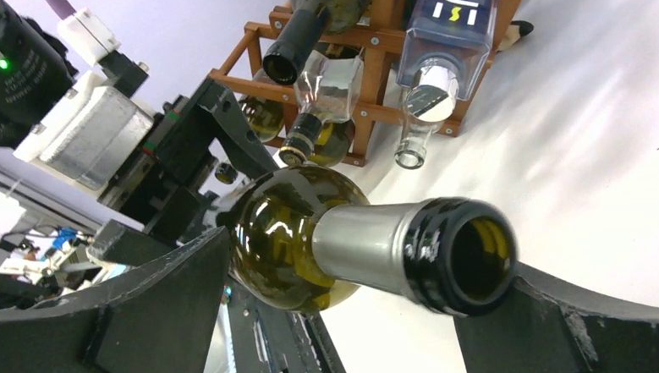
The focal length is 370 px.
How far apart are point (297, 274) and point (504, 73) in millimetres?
409

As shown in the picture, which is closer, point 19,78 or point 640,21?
point 19,78

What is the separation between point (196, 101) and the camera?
0.726 ft

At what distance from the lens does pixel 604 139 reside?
0.972ft

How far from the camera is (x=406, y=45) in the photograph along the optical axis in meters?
0.26

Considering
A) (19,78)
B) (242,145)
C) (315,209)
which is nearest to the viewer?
(315,209)

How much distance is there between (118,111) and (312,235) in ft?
0.33

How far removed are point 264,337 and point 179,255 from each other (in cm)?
38.9

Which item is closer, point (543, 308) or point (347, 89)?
point (543, 308)

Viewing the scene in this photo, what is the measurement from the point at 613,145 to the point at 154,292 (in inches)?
13.50

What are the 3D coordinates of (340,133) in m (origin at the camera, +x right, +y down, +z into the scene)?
(0.015, -0.069, 0.480)

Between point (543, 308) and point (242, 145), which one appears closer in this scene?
point (543, 308)

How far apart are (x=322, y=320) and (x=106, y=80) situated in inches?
13.09

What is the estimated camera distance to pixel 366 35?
0.36 m

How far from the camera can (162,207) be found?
0.24 metres

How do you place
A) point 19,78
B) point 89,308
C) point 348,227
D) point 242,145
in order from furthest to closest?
1. point 242,145
2. point 19,78
3. point 348,227
4. point 89,308

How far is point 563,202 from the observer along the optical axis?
0.951ft

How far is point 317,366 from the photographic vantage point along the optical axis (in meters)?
0.37

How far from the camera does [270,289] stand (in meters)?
0.16

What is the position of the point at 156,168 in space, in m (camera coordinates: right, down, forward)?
(-0.107, -0.011, 0.230)

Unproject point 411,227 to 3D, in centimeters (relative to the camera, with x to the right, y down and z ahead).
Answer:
(2.0, 1.0, 9.0)

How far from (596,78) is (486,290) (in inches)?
14.09

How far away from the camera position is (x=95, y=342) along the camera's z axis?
67mm
